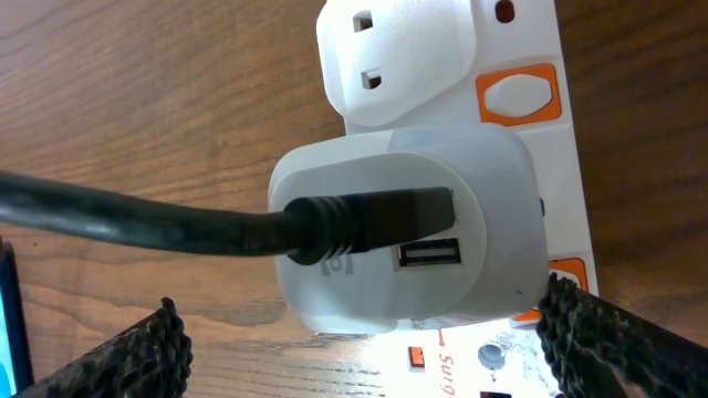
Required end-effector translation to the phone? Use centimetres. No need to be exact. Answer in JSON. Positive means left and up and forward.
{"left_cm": 24, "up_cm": -16, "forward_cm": 11}
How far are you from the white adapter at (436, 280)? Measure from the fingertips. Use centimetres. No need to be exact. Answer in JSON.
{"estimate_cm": 3}
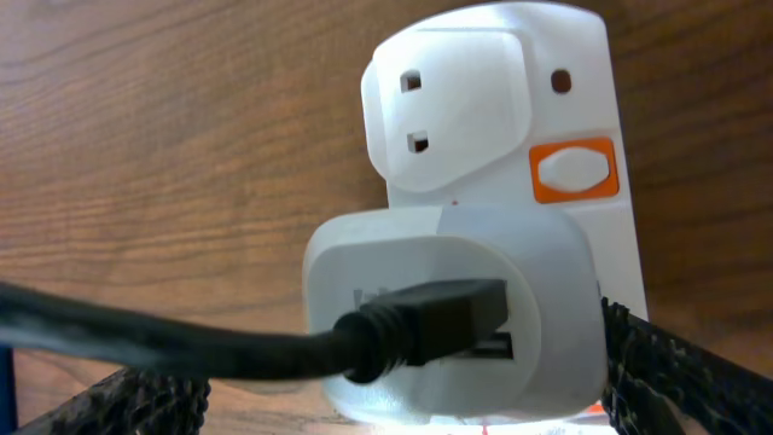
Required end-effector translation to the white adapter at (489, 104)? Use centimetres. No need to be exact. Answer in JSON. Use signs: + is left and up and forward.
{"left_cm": -3, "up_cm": 5, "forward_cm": 4}
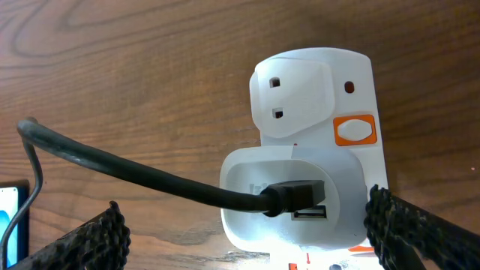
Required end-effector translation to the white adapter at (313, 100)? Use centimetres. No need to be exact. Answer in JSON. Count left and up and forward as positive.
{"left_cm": -4, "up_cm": 3, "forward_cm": 6}
